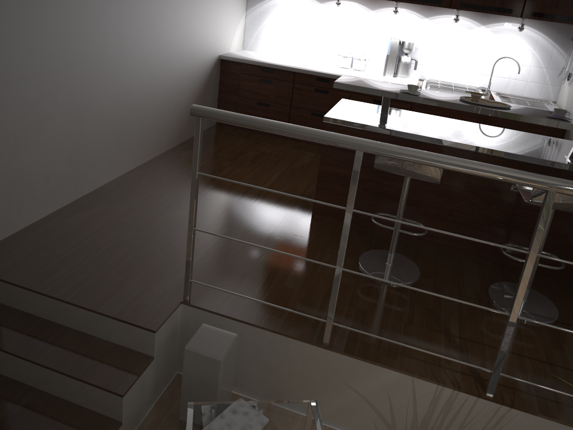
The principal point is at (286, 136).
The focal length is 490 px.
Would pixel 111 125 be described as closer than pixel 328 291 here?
No

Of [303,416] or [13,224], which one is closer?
[303,416]

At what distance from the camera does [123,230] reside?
314cm

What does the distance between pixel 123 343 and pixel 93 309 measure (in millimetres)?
221

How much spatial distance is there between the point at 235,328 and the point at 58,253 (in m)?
1.14

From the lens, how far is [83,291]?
2530mm

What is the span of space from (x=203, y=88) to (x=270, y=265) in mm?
2611

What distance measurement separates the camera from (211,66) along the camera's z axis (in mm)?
5172

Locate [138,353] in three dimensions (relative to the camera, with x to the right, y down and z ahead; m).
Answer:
(-0.72, 1.05, 2.37)

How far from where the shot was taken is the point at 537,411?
2.13m

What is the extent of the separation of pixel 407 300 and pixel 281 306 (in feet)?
2.44

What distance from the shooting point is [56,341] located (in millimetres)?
2383

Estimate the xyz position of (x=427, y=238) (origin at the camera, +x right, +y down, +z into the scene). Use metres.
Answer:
(0.98, 0.71, 3.41)

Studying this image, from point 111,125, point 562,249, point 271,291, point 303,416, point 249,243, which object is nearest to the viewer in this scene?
point 303,416

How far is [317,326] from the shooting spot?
249 cm

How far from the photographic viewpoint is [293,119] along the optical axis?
17.3 feet

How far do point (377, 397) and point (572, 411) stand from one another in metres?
0.84

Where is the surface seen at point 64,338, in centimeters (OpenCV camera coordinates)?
(-109, 99, 241)

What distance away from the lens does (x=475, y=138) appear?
3.31 meters

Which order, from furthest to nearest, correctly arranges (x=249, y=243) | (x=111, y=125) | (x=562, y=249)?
(x=111, y=125) > (x=562, y=249) > (x=249, y=243)

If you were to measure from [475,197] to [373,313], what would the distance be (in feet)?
3.69

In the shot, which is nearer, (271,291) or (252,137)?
(271,291)

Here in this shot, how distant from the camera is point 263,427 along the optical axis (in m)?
1.95
